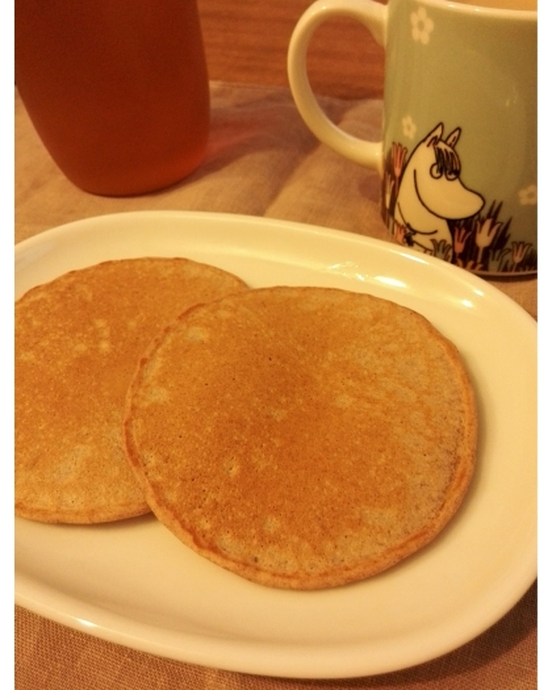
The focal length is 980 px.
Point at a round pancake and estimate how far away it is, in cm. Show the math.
Pixel: (301, 434)
Edge pixels: (125, 423), (475, 442)
Size in the image = sqrt((475 - 125)^2 + (442 - 423)^2) = 351 px
True size ≈ 11.2 cm
Distance from the camera = focal length * true size / size in the image = 980 * 11.2 / 351 = 31.3 cm
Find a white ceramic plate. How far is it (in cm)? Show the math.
Pixel: (284, 622)
Edge pixels: (59, 622), (532, 334)
Size in the image = sqrt((532 - 59)^2 + (622 - 334)^2) = 554 px
True size ≈ 16.8 cm
Distance from the camera = focal length * true size / size in the image = 980 * 16.8 / 554 = 29.7 cm
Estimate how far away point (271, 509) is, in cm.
29.9
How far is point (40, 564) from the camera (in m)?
0.299
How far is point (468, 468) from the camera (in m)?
0.307
